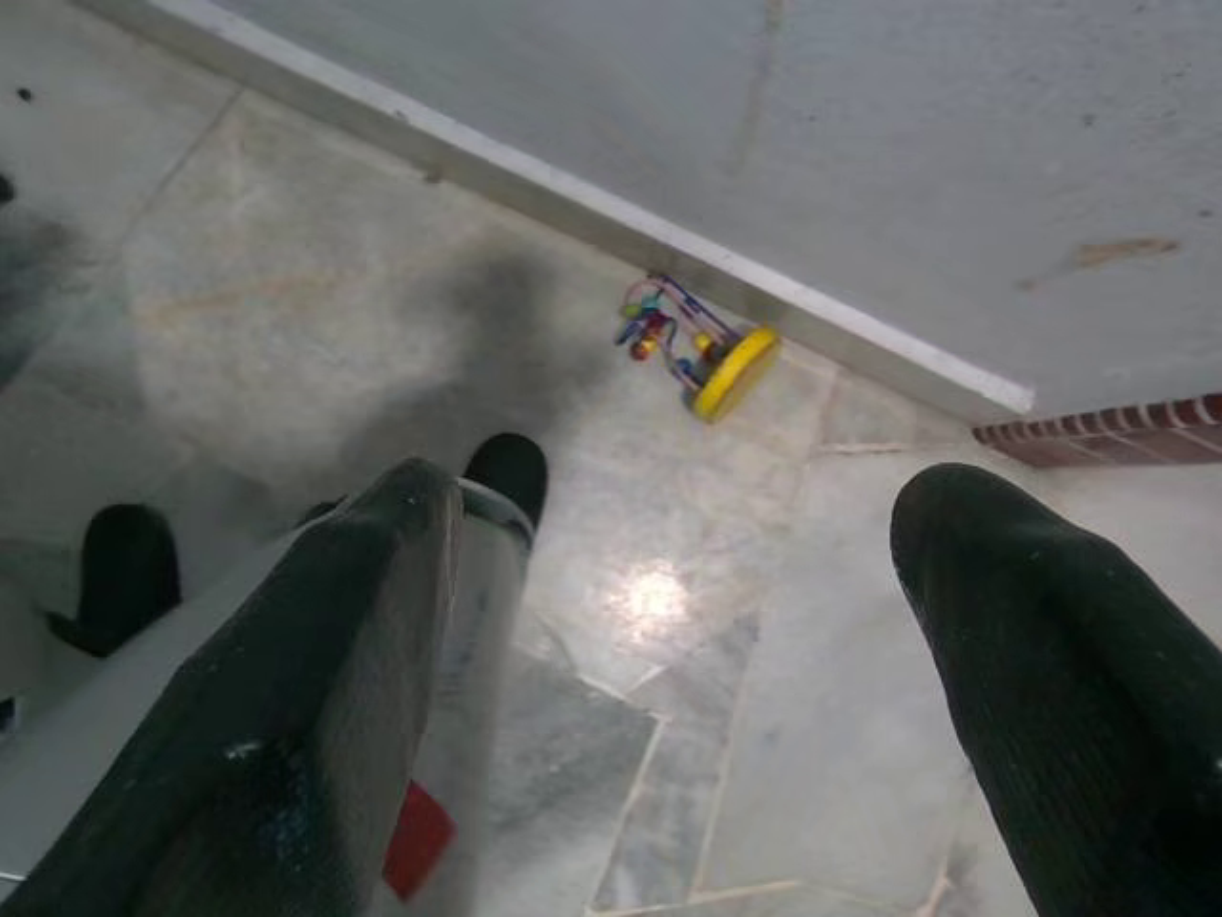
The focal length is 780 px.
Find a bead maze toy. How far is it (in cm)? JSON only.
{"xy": [728, 363], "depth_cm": 55.9}
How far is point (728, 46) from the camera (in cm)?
32.3
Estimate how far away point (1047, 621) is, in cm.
6.8
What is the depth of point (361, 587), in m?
0.069
